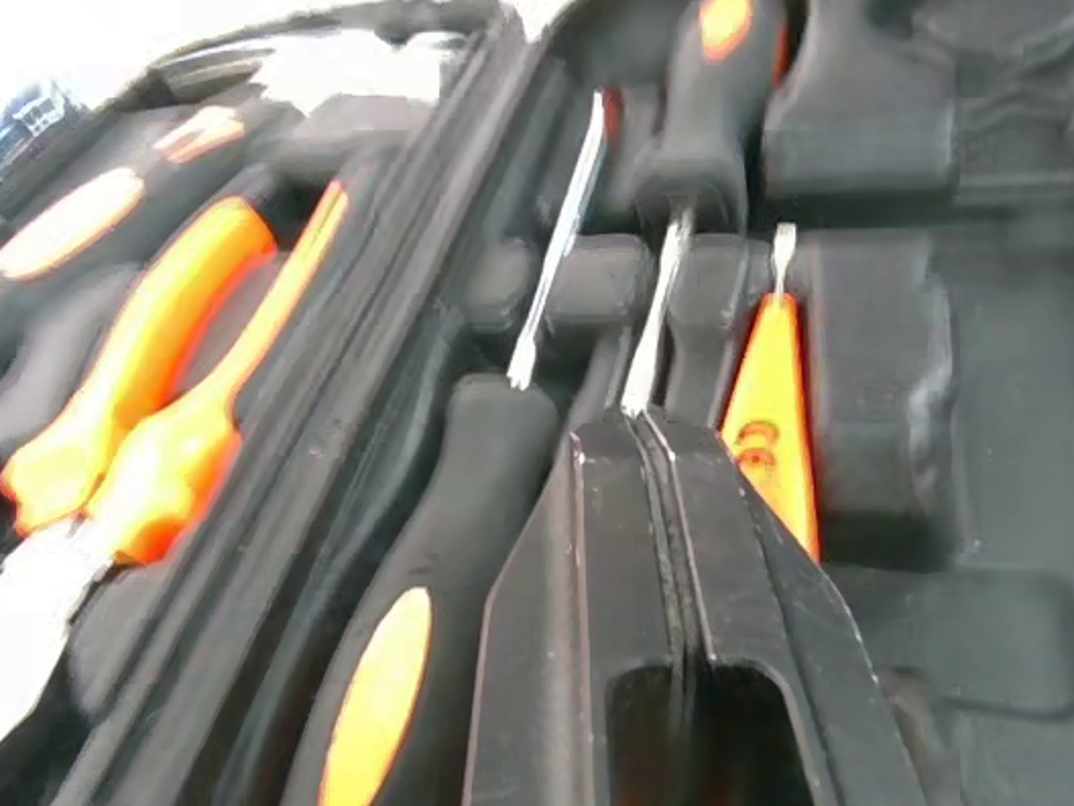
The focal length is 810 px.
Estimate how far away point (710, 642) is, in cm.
6.5
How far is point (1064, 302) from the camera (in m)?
0.132
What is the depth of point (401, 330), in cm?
14.0
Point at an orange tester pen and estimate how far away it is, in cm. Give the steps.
Position in the image: (769, 412)
Edge pixels: (732, 398), (807, 392)
Apparent span = √((807 − 732)² + (398 − 392)²) = 75 px
Physical span ≈ 1.1 cm
Distance = focal length × physical span ÷ apparent span = 810 × 1.1 ÷ 75 = 11.9 cm
